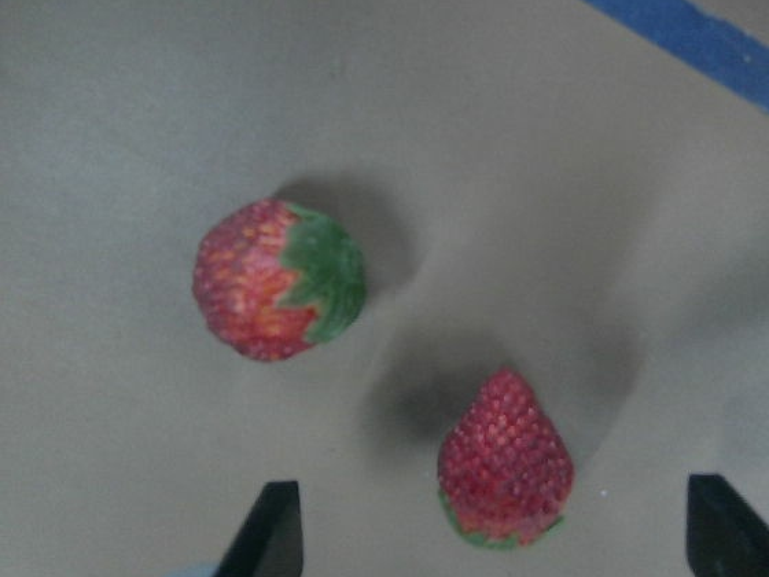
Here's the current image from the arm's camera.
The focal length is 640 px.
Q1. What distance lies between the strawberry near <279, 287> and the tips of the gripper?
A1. 0.081 m

